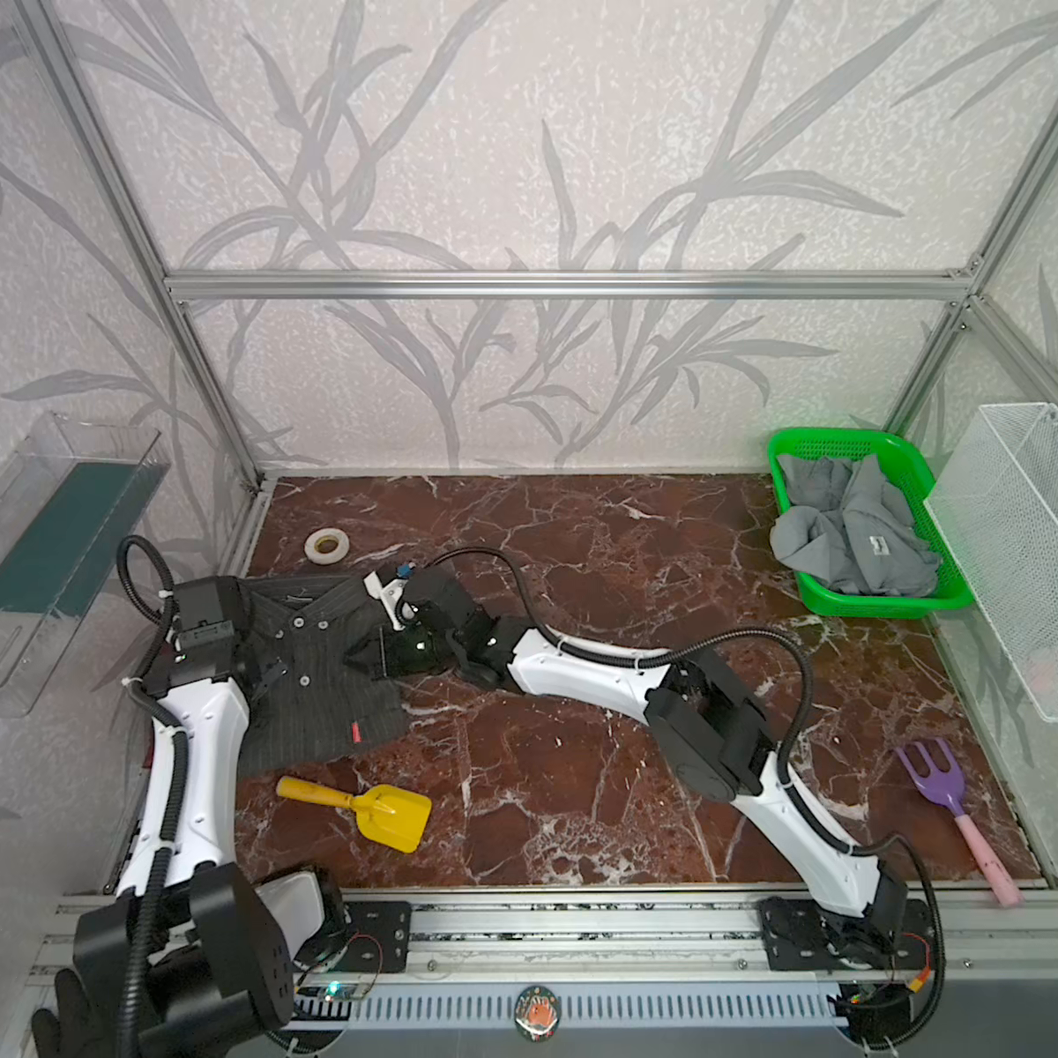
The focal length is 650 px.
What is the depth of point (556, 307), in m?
1.031
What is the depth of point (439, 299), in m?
1.015
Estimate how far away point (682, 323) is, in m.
1.057
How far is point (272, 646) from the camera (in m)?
0.853
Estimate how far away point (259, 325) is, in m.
1.047
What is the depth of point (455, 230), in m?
0.934
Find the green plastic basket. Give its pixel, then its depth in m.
(861, 535), 1.048 m
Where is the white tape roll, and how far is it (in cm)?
(329, 545), 113.2 cm
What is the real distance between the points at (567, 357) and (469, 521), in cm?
33.5
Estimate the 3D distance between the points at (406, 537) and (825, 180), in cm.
83.7
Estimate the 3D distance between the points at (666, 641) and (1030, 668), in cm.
45.3
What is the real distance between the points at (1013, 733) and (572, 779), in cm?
63.7
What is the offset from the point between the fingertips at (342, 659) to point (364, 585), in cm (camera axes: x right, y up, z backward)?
3.2, 10.0, 1.2
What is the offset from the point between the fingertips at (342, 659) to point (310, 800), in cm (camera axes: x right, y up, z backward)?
-3.6, -18.1, 1.8
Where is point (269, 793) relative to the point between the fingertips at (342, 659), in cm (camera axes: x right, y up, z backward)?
-9.8, -17.8, -0.1
